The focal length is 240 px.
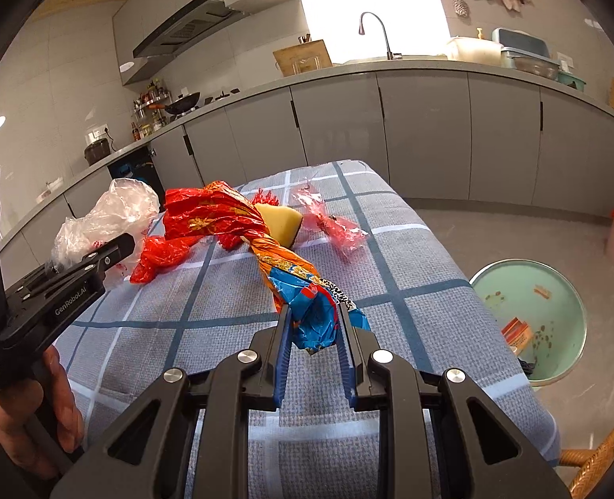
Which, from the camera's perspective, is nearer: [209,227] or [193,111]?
[209,227]

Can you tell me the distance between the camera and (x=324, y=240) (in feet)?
0.946

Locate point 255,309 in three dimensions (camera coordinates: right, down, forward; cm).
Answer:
(-4.9, 5.6, 22.3)

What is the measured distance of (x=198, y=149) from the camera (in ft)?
4.692

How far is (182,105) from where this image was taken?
57.47 inches

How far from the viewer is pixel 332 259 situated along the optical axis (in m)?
0.259

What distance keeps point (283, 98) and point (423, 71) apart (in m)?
0.692

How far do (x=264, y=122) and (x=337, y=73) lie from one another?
18.88 inches

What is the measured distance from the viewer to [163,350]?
0.196m

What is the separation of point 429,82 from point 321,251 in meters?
1.029

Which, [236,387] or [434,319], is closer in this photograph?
[236,387]

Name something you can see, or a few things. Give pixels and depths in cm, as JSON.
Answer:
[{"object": "table", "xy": [410, 268], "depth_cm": 22.0}, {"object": "twisted snack wrapper", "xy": [239, 224], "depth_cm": 14.7}]

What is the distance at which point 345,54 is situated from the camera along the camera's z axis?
47.93 inches

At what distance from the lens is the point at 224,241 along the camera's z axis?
313mm

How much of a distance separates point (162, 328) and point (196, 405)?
8.00 inches

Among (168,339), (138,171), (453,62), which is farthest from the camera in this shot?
(138,171)

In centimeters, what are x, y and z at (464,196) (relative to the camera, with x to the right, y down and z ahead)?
(80.1, -27.3, 104.4)

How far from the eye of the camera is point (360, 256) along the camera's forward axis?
253 mm
